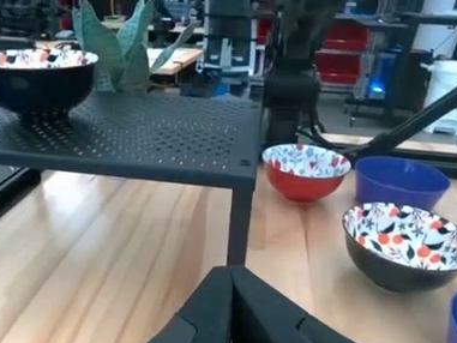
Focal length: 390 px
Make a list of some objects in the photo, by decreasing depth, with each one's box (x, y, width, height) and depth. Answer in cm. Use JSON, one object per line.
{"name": "blue plastic bowl", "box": [355, 156, 96, 55], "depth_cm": 53.9}
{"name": "green plant", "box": [72, 0, 122, 91], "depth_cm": 51.1}

